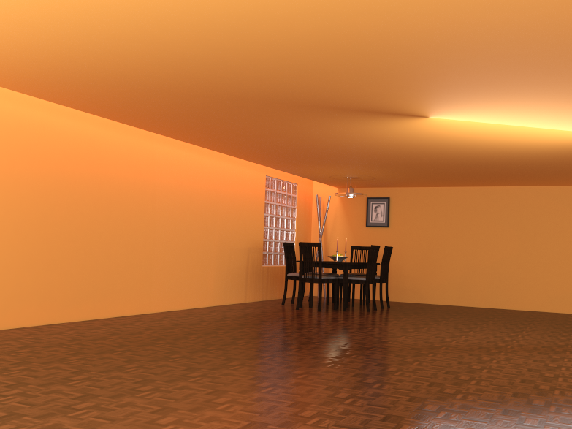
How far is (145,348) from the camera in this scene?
4288 mm

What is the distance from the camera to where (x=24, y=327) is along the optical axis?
5.07 meters

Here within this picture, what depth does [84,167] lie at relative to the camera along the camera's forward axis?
5692 millimetres

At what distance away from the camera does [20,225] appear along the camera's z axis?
16.6 feet

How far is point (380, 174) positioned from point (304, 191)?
203cm

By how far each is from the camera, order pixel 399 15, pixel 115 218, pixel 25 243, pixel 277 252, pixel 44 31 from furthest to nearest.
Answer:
pixel 277 252, pixel 115 218, pixel 25 243, pixel 44 31, pixel 399 15

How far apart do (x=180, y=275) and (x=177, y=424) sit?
465 cm

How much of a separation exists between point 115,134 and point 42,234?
1.27 meters

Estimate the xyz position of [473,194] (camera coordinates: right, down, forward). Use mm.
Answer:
(2691, -282, 9326)

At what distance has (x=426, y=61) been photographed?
3.46 meters

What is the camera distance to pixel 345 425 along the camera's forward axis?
8.35 feet

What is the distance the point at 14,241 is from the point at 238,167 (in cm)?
362

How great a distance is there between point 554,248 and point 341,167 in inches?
130

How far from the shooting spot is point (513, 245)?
905 centimetres

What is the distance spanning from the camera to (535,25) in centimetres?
289

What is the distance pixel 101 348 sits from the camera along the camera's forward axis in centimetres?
418

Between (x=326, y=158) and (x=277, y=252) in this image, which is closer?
(x=326, y=158)

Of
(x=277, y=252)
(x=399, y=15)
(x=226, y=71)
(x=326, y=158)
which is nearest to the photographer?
(x=399, y=15)

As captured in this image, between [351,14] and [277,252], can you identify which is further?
[277,252]

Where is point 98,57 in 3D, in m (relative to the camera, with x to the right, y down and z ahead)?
(-1.05, -0.88, 3.60)

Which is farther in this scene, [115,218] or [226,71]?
[115,218]

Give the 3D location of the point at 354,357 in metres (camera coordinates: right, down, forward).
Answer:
(0.45, 0.94, 4.24)

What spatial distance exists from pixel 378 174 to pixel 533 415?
565cm
